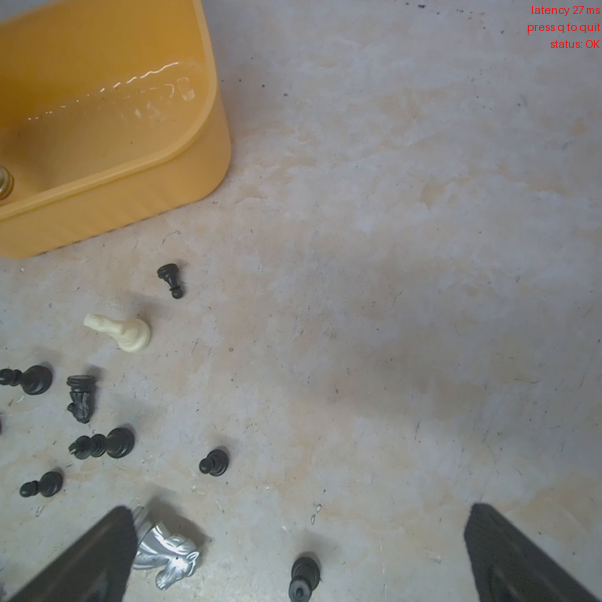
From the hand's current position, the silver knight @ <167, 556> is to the left.
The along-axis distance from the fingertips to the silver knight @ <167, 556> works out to 5.8 centimetres.
